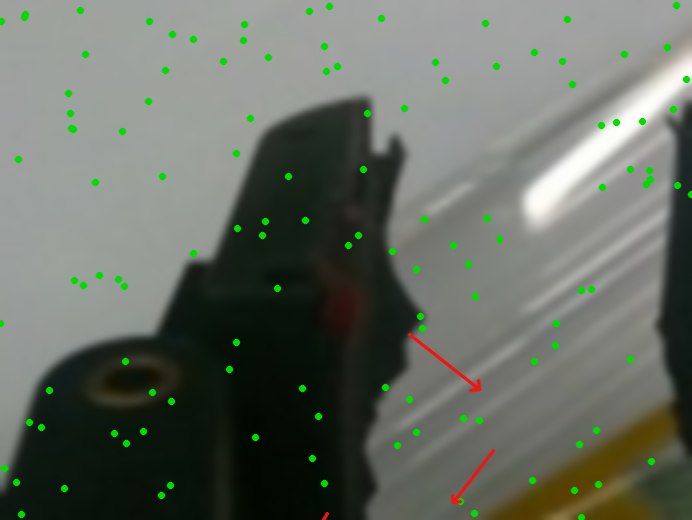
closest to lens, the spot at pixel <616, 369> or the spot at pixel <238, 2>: the spot at pixel <616, 369>
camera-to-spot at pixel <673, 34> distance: 24.9 cm
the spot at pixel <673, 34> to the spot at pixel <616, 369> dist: 7.9 cm
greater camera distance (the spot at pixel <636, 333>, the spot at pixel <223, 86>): the spot at pixel <223, 86>
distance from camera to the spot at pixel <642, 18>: 25.2 cm
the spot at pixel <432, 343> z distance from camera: 23.6 cm
